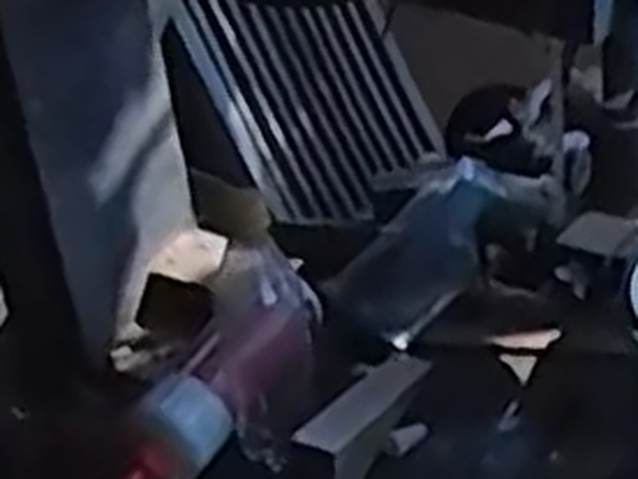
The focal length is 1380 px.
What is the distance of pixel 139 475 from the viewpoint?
0.984 meters

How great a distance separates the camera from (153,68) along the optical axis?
1.333 metres

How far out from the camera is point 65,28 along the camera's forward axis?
1232 millimetres

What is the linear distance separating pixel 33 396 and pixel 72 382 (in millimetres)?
52

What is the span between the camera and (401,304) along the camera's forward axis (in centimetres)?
110.9

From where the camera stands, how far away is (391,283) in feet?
3.646

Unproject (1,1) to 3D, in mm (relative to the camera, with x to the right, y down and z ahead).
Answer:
(-270, -203, 1181)

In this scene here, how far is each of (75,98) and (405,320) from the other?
38.8cm

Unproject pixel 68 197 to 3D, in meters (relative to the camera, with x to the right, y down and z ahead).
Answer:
(-0.237, -0.040, 1.321)

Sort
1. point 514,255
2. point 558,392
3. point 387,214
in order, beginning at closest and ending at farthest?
point 514,255 → point 558,392 → point 387,214

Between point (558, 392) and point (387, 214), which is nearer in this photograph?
point (558, 392)

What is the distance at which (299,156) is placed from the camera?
2084 mm

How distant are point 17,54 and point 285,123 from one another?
834mm

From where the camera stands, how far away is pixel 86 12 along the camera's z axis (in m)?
1.226

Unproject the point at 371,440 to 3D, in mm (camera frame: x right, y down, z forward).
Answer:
(37, 142, 984)

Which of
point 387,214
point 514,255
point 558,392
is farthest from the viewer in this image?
point 387,214

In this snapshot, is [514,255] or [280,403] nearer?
[514,255]

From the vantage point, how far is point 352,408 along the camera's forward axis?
1007 mm

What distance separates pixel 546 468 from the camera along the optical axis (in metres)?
0.967

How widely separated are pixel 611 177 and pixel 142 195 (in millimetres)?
554

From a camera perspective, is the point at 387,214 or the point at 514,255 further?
the point at 387,214

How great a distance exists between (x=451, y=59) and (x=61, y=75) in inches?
39.58

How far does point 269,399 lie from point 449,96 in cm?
121.9
